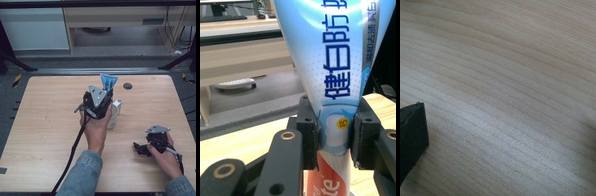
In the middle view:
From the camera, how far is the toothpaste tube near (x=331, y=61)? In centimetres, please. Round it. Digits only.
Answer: 8
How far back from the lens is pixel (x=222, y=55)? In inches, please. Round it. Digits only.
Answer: 54
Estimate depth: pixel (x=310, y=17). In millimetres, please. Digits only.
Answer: 71
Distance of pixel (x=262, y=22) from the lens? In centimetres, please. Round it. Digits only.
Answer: 134
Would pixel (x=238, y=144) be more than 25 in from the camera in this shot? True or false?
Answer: false
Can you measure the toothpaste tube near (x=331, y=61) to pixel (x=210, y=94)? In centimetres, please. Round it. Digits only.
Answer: 210
